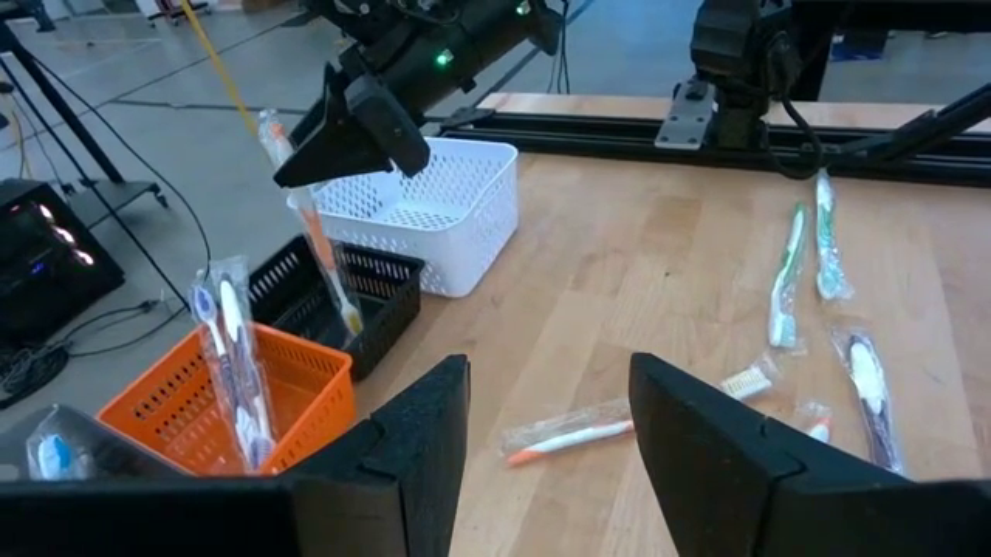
> How far left or right should I steer the arm to line up with the orange bin at 163,412? In centimetres, please. A rough figure will do. Return JSON. Positive means right.
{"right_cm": -27}
> What's the along-axis gap between the gripper tips and the orange bin at 163,412? In centimetres, please. A rough figure will do. Return JSON.
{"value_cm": 22}
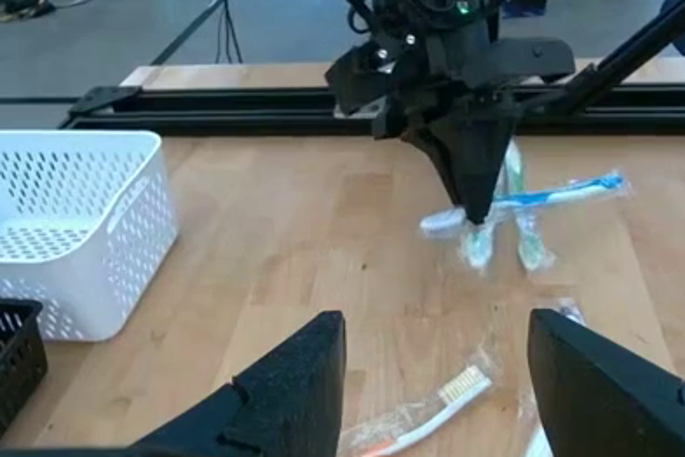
> How far left or right should I steer the arm to line up with the toothbrush at 464,389? In centimetres, please. A rough figure will do. Return JSON. Positive means right.
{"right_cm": 4}
> What's the along-axis gap between the gripper tips and the toothbrush at 464,389? In centimetres, please. A rough figure will do. Return JSON.
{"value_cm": 18}
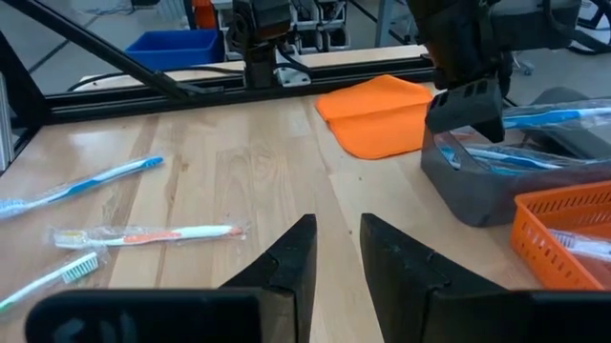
> How far left or right should I steer the arm to line up with the orange bin at 569,209? In centimetres, please. A rough figure will do. Return JSON. Count right as positive.
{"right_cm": 24}
> What's the along-axis gap between the gripper tips and the toothbrush at 79,268? In centimetres, please. A rough figure will do. Return JSON.
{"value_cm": 14}
